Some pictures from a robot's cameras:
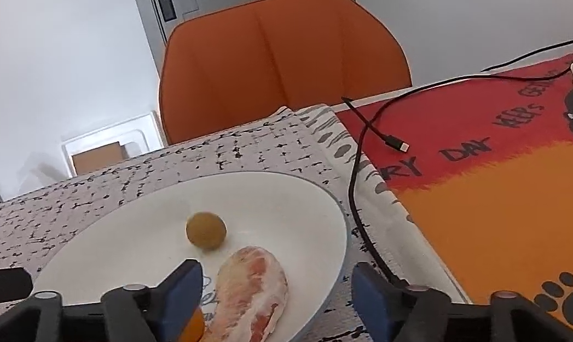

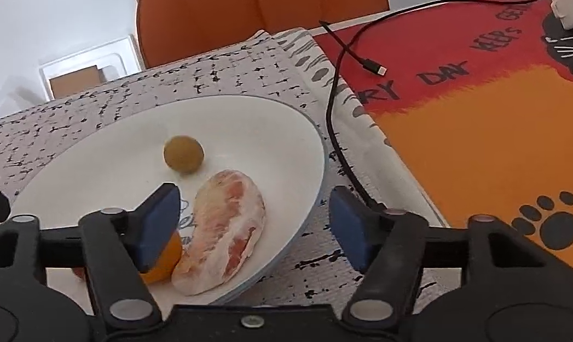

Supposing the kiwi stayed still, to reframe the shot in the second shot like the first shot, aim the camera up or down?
up

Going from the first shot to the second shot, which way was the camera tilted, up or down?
down

